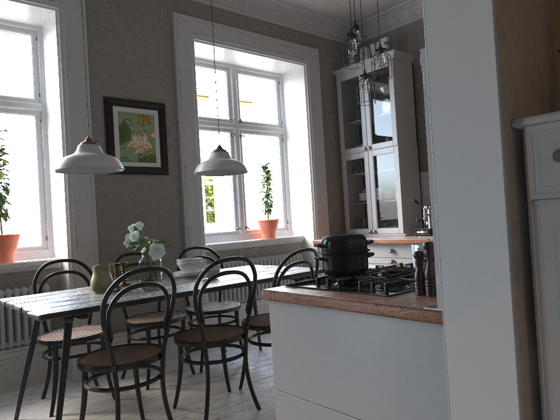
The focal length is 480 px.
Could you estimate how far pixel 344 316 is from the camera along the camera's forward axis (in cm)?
147

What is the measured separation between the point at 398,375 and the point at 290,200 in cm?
427

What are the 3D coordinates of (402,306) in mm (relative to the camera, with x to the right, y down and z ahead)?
(271, 259, 1298)

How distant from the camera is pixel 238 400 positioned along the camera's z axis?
300 centimetres

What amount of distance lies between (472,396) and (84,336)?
266 cm

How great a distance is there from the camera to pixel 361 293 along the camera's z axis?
1.53 meters

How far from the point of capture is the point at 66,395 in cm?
327

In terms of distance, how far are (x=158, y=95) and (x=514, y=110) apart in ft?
11.8

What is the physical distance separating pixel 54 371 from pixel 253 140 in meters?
7.19

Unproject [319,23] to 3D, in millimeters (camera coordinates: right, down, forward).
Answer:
(210, -2090, 5419)

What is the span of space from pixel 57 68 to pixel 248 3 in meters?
2.00

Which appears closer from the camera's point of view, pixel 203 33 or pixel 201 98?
pixel 203 33

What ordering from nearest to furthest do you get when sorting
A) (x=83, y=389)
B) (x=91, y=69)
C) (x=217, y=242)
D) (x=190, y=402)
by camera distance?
1. (x=83, y=389)
2. (x=190, y=402)
3. (x=91, y=69)
4. (x=217, y=242)

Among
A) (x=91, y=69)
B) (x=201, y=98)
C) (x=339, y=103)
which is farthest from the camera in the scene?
(x=201, y=98)

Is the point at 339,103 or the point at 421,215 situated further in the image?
the point at 339,103

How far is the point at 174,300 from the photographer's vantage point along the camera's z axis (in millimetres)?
2532

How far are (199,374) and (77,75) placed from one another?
243cm

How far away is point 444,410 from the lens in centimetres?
122

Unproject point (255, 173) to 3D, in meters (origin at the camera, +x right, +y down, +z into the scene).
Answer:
(-0.91, -0.74, 9.72)

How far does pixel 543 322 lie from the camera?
40.5 inches

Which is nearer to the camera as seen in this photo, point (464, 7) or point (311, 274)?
point (464, 7)

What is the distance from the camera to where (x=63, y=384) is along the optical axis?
2.39 metres

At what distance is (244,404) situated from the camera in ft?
9.60
